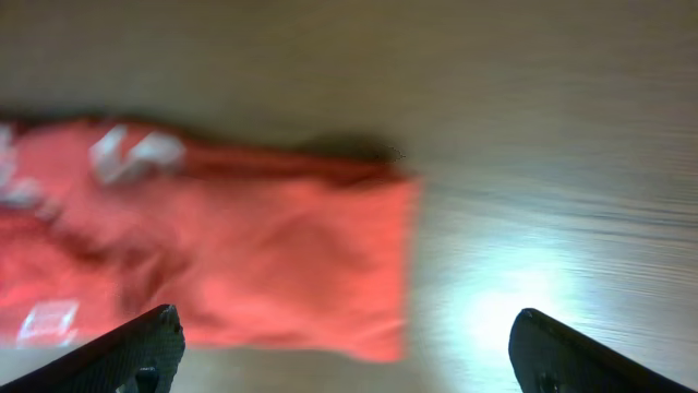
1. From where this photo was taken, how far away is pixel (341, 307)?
It's roughly 10.4 inches from the lens.
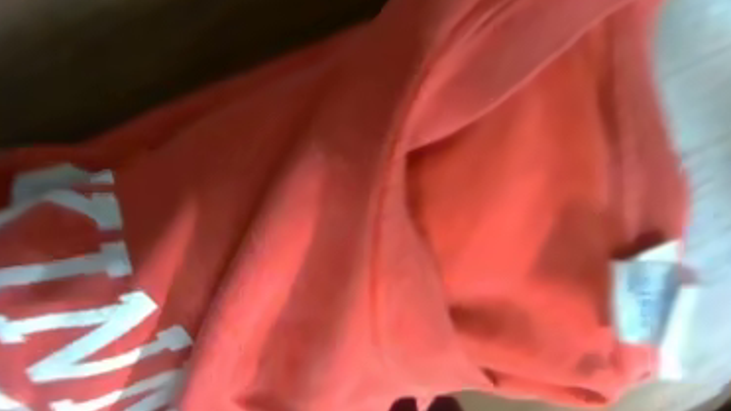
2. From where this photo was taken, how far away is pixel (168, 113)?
It's roughly 7.1 inches from the lens.
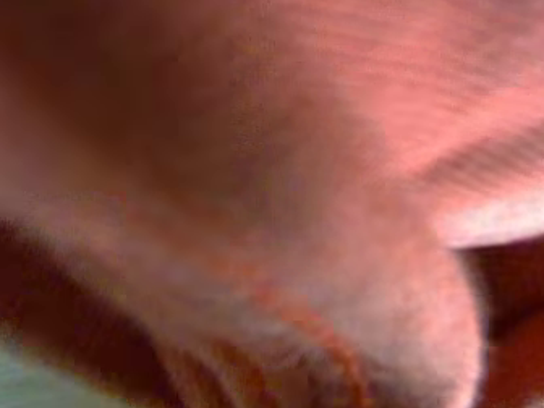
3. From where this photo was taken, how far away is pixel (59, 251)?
It's roughly 3.2 inches from the lens.
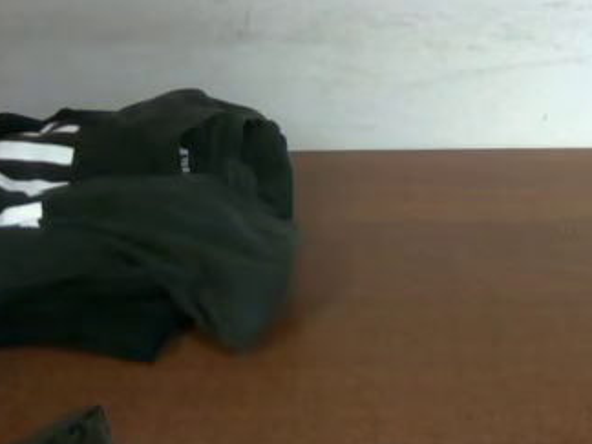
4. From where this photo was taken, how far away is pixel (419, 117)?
It's roughly 24.3 inches from the lens.
